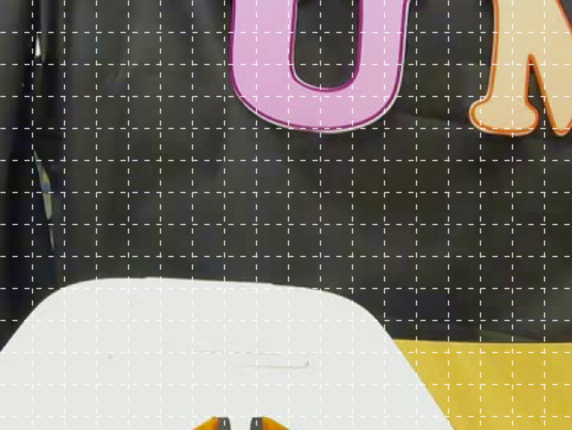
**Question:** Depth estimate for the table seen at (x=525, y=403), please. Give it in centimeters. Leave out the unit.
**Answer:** 43.4

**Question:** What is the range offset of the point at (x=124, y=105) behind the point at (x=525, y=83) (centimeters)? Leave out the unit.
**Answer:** 10.2

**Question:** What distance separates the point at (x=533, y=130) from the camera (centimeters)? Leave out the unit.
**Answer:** 57.8

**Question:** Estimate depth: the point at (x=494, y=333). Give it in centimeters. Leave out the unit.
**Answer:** 67.1

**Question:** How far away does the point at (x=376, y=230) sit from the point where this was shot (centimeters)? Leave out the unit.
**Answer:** 66.4

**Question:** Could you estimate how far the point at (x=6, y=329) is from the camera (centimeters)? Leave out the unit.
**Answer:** 64.4

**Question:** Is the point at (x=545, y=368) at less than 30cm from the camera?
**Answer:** no

